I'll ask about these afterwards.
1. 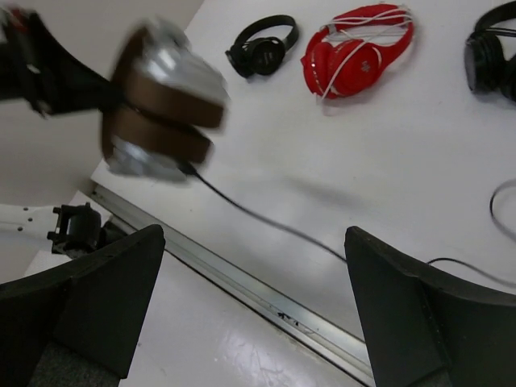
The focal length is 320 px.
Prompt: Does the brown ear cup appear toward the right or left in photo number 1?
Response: Left.

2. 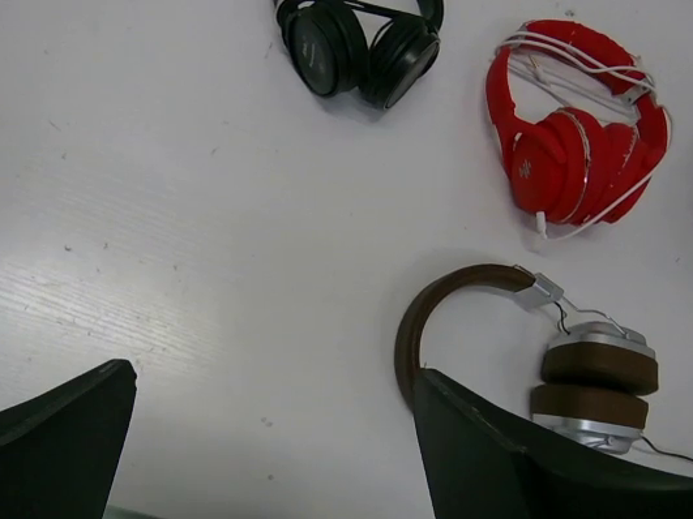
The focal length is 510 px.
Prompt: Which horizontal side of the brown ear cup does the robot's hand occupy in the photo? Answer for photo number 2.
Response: Left.

